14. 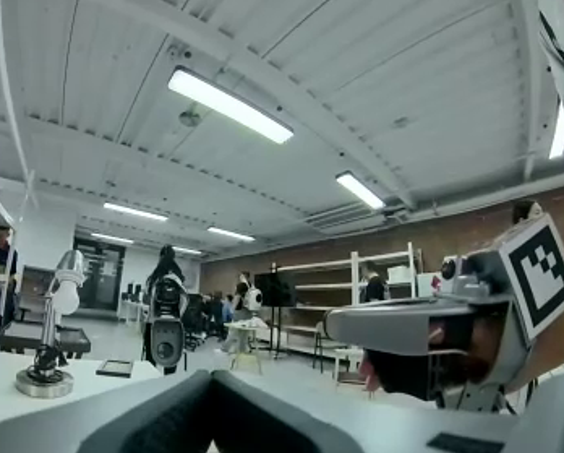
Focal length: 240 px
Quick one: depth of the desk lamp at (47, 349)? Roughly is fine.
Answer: about 0.4 m
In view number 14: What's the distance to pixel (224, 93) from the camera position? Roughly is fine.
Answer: about 1.7 m
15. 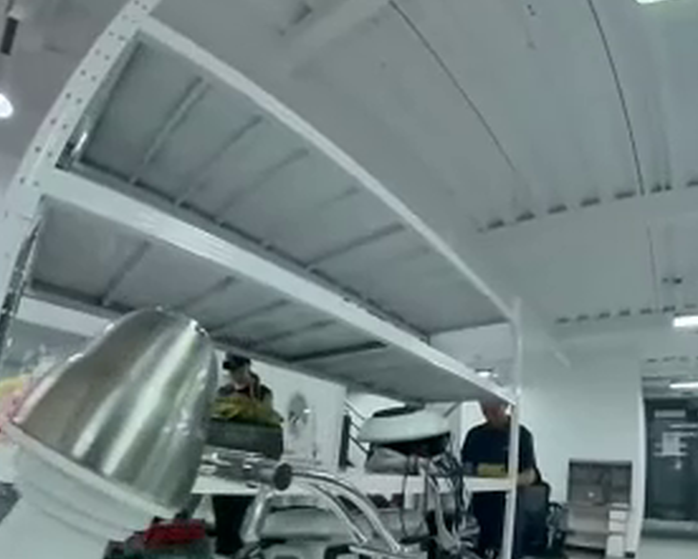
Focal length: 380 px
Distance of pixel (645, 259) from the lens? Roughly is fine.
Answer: about 2.8 m
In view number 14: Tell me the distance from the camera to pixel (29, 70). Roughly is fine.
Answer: about 1.3 m
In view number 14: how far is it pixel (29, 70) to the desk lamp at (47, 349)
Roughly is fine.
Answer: about 2.6 m
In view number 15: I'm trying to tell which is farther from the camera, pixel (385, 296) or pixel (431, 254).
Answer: pixel (385, 296)
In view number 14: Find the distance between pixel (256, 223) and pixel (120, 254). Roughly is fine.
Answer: about 3.2 m
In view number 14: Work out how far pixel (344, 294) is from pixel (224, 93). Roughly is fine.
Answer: about 4.1 m
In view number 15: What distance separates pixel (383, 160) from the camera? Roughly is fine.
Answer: about 2.5 m
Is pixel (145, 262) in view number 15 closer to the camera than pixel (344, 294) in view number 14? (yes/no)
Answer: yes
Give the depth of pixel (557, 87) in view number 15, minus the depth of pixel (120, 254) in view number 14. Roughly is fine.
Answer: -2.9 m
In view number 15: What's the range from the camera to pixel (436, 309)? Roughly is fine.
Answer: about 1.9 m
